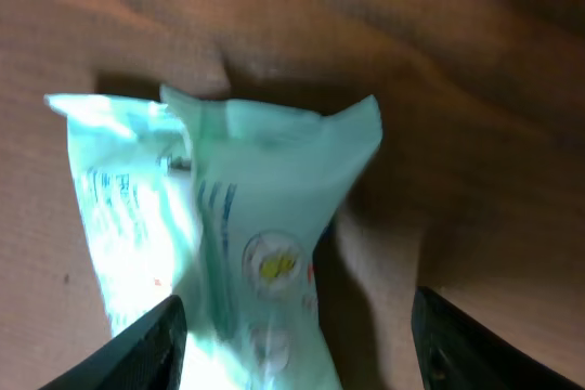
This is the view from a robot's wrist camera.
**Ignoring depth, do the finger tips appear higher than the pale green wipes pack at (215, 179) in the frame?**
No

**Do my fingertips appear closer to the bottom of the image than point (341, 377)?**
No

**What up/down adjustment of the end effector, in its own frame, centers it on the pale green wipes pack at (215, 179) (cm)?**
3.8 centimetres up

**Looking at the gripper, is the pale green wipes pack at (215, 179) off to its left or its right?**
Left

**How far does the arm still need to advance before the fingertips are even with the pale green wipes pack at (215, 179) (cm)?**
Approximately 0.9 centimetres

